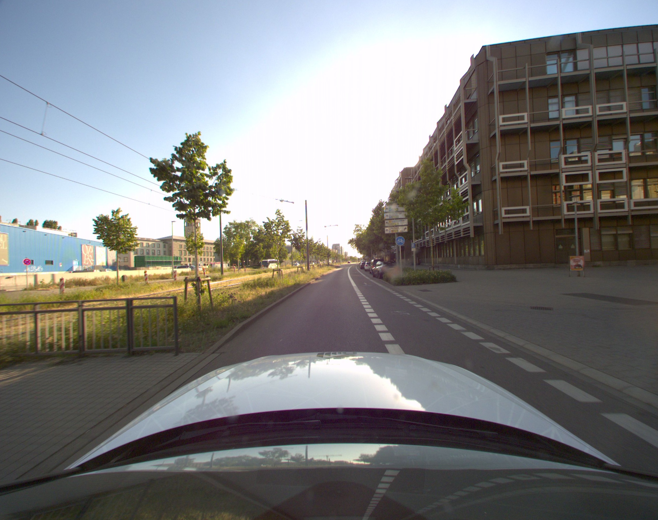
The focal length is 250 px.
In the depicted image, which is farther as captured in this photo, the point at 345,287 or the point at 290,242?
the point at 290,242

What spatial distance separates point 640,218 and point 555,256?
7528mm

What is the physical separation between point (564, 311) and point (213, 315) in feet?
29.5

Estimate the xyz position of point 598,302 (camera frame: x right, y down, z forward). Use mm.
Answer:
(7913, 1302, 7348)

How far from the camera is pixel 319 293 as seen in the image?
39.5ft

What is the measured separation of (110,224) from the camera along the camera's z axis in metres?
17.1

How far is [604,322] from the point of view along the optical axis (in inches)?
209

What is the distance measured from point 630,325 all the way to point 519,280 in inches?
409

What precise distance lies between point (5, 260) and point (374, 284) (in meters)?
51.1

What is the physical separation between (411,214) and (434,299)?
841 cm

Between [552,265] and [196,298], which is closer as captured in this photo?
[196,298]

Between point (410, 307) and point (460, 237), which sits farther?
point (460, 237)

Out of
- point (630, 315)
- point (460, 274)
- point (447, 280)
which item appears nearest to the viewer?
point (630, 315)

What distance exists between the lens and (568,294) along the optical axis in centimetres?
894

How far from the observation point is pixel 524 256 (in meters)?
22.5

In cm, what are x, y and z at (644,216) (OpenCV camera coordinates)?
(2704, -362, 2141)

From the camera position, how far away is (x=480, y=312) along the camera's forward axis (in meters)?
6.71

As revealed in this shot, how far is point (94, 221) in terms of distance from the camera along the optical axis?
1659 cm

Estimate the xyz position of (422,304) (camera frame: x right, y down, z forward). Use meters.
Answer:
(3.02, 1.56, 8.41)

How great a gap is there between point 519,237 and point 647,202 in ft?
35.2

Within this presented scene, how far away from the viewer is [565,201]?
21220mm

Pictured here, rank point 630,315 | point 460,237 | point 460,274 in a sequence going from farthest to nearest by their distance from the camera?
1. point 460,237
2. point 460,274
3. point 630,315

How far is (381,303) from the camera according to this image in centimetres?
855
